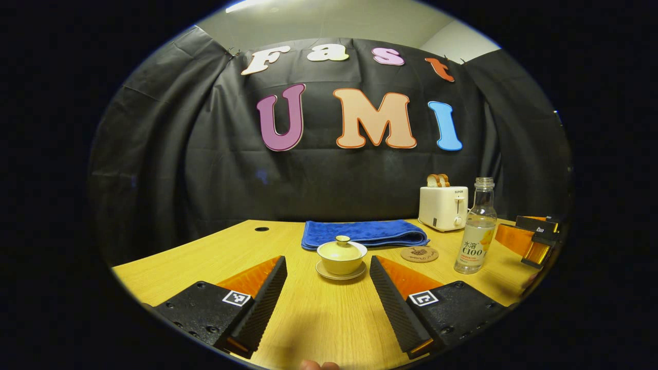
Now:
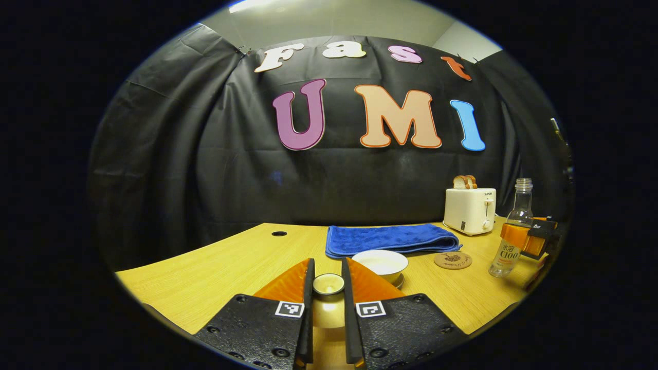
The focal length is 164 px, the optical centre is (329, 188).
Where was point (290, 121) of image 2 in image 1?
[272, 123]
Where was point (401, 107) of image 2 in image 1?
[377, 109]
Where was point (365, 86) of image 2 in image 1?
[344, 89]
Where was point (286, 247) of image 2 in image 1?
[267, 241]
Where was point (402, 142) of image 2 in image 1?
[376, 142]
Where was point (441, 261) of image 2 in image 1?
[407, 255]
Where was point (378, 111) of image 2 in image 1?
[354, 113]
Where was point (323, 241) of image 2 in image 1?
[300, 235]
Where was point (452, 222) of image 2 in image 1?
[425, 218]
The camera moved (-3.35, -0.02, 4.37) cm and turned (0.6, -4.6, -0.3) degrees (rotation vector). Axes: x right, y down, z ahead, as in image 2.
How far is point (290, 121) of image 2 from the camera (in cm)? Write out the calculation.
Match in image 1: (272, 123)
Lens distortion: too large to triangulate
Estimated depth: about 62.0 cm
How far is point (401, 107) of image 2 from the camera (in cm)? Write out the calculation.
Match in image 1: (377, 109)
Lens distortion: too large to triangulate
Estimated depth: about 55.0 cm
